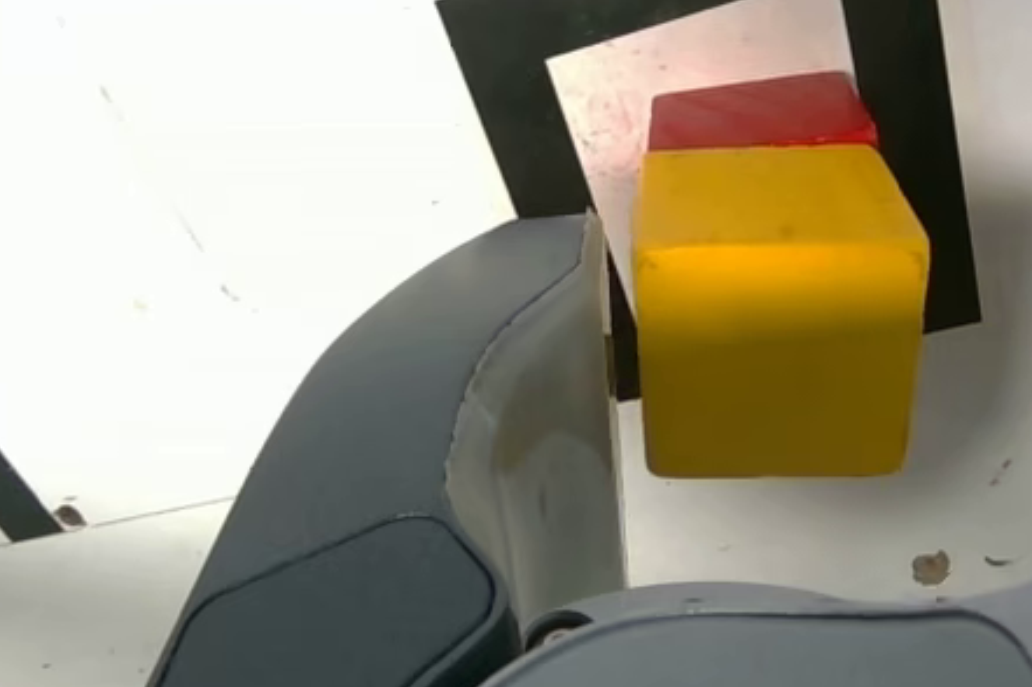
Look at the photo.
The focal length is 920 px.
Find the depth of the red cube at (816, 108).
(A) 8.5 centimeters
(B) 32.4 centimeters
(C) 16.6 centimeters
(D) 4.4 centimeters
C
